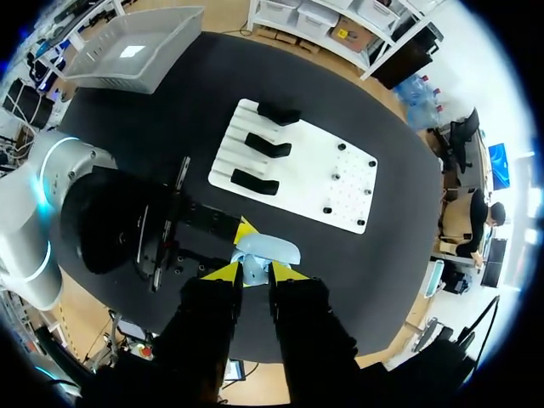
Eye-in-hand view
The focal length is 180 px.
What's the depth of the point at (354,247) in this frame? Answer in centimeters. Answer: 30.4
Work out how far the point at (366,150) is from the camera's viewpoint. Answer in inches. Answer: 12.5
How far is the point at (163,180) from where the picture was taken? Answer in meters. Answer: 0.260
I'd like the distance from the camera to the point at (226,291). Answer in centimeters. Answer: 7.4
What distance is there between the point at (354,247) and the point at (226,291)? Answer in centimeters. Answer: 30.6
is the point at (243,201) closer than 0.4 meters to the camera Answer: yes
